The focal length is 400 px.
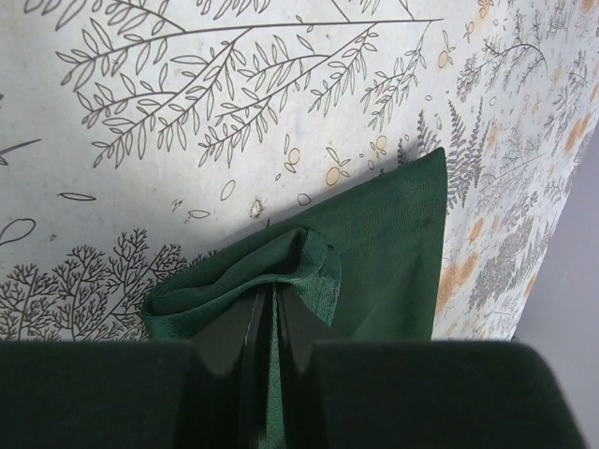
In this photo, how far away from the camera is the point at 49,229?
3.62 inches

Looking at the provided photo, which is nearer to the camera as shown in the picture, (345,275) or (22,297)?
(22,297)

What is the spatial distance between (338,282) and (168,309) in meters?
0.070

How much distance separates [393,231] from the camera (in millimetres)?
204

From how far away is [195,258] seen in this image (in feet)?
0.419

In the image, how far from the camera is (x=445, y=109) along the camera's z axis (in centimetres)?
21.9

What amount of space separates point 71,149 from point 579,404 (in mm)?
863

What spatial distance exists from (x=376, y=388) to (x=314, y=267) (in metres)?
0.120

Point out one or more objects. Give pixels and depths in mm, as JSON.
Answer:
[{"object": "napkin", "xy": [393, 253], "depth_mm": 212}]

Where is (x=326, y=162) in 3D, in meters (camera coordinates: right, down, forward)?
(0.010, -0.024, 0.160)

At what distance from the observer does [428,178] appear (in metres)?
0.207

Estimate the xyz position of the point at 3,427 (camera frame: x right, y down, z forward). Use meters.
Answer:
(-0.022, 0.015, 0.028)

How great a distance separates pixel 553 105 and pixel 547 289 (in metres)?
0.424

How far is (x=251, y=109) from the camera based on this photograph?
4.89 inches

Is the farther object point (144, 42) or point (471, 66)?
point (471, 66)

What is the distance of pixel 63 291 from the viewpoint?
0.326 feet

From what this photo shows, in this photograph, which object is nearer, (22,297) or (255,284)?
(22,297)

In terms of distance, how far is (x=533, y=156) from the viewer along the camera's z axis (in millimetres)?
379
